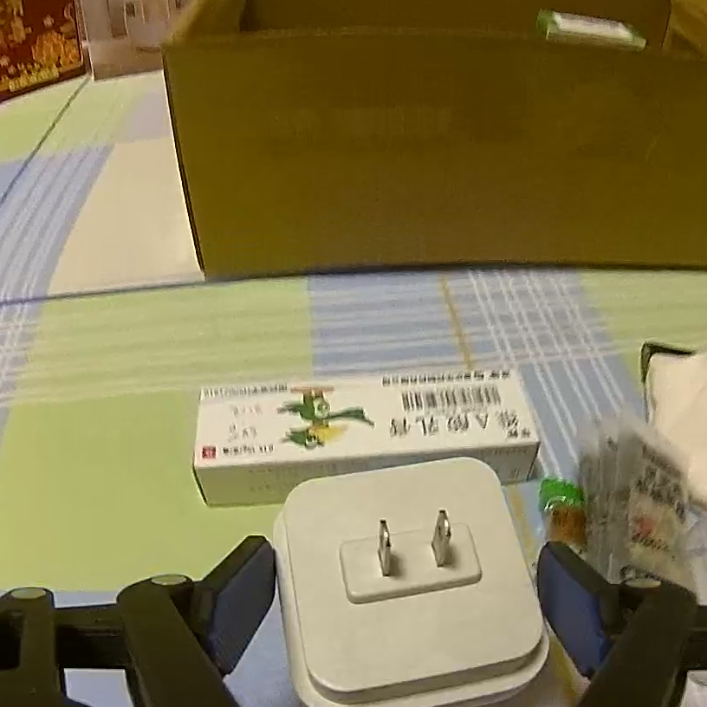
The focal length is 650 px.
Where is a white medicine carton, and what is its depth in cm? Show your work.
Location: (368, 431)
Edge pixels: (193, 448), (534, 420)
Apparent span = √((534 - 193)² + (448 - 420)²) = 342 px
Physical span ≈ 12.4 cm
Depth = focal length × physical span / apparent span = 650 × 12.4 / 342 = 23.6 cm
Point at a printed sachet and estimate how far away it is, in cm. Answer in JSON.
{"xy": [642, 503], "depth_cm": 20.4}
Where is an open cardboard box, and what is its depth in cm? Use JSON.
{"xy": [485, 132], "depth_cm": 27.1}
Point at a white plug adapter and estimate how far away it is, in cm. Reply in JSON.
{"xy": [412, 583], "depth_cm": 13.3}
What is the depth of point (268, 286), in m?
0.322
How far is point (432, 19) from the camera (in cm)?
41.0
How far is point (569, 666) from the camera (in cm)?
19.4
